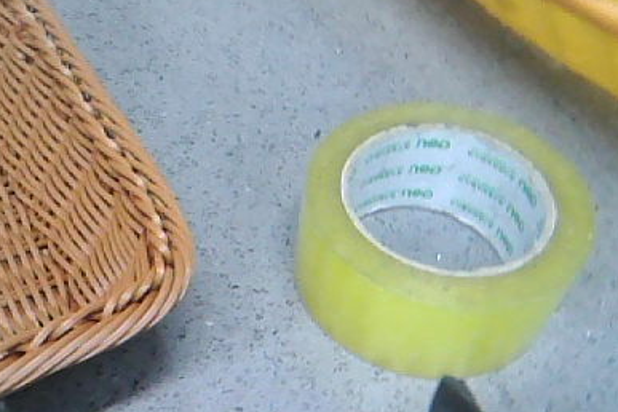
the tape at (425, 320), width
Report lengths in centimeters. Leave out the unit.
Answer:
10.2
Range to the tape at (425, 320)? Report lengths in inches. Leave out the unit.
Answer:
11.1
